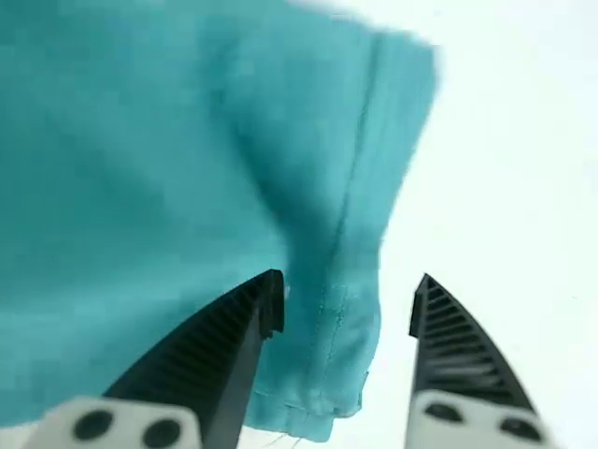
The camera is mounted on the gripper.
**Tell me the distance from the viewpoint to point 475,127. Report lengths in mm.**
199 mm.

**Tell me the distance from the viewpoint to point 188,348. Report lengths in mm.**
96 mm.

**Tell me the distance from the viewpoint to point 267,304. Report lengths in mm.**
121 mm.

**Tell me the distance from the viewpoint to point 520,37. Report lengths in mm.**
194 mm.

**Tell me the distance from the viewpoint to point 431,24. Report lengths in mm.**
185 mm.

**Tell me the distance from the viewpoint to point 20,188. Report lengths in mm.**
148 mm.

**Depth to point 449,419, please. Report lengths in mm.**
73 mm.

